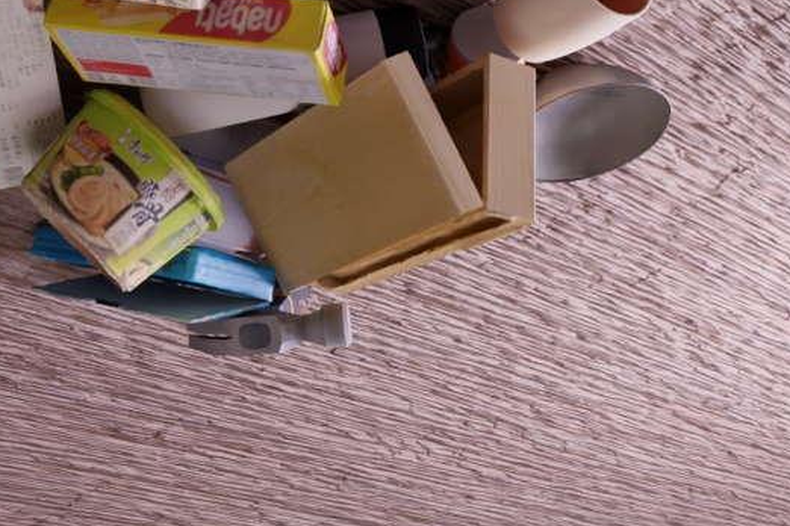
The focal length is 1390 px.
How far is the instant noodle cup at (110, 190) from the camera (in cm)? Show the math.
Opposite edges: (85, 95), (222, 222)
Actual span parallel to the image plane ≈ 14.2 cm
Span in the image = √((222 − 85)² + (222 − 95)²) = 187 px
Distance = focal length × actual span ÷ span in the image = 1390 × 14.2 ÷ 187 = 105.6 cm
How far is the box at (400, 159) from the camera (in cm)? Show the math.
Opposite edges: (235, 192), (535, 83)
Actual span parallel to the image plane ≈ 24.6 cm
Span in the image = √((535 − 235)² + (192 − 83)²) = 319 px
Distance = focal length × actual span ÷ span in the image = 1390 × 24.6 ÷ 319 = 107.2 cm
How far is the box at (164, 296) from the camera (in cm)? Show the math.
Opposite edges: (32, 253), (276, 290)
Actual span parallel to the image plane ≈ 21.1 cm
Span in the image = √((276 − 32)² + (290 − 253)²) = 247 px
Distance = focal length × actual span ÷ span in the image = 1390 × 21.1 ÷ 247 = 118.7 cm
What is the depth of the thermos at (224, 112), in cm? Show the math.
Opposite edges: (143, 106), (429, 40)
Actual span parallel to the image plane ≈ 23.0 cm
Span in the image = √((429 − 143)² + (106 − 40)²) = 294 px
Distance = focal length × actual span ÷ span in the image = 1390 × 23.0 ÷ 294 = 108.7 cm
